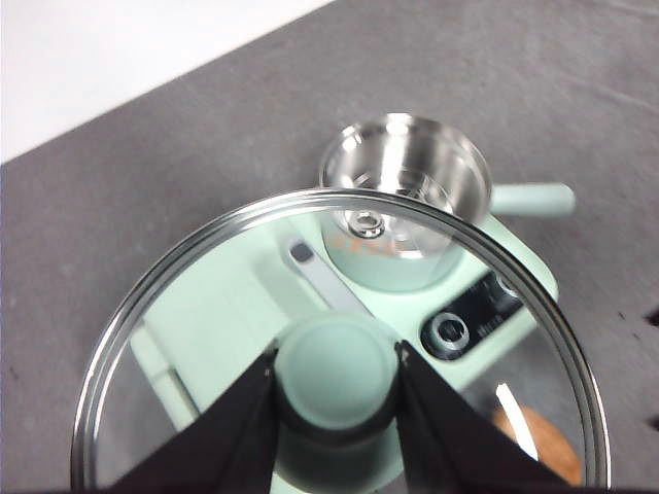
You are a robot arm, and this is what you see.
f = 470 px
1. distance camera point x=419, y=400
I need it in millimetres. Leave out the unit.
91
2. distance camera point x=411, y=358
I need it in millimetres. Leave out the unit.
108
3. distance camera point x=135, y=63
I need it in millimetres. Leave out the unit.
628
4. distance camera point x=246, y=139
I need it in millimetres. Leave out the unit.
626
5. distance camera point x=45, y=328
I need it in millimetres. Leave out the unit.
502
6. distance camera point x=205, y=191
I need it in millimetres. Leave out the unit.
586
